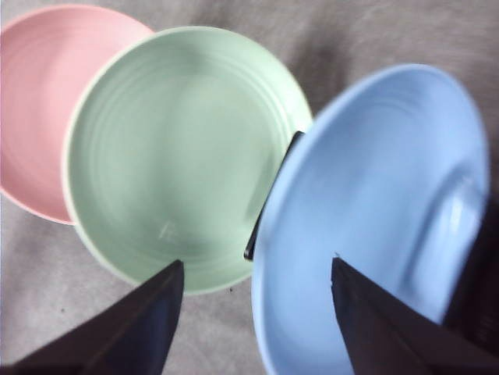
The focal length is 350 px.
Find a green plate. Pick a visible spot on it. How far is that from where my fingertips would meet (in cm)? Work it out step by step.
Where the fingertips would meet: at (258, 270), depth: about 12.3 cm
Green plate: at (184, 125), depth: about 27.9 cm
Ahead = object depth - fingertip depth = 27.9 - 12.3 = 15.6 cm
Right of the fingertips: about -5.8 cm
Down from the fingertips: about -7.8 cm
Distance = sqrt(ahead^2 + right^2 + down^2) = sqrt(15.6^2 + (-5.8)^2 + (-7.8)^2) = 18.4 cm
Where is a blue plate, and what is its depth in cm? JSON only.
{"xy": [382, 187], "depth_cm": 21.8}
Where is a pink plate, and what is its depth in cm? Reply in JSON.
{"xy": [56, 47], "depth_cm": 30.9}
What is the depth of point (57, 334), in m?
0.412
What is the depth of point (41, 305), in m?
0.430
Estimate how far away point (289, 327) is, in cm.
17.6
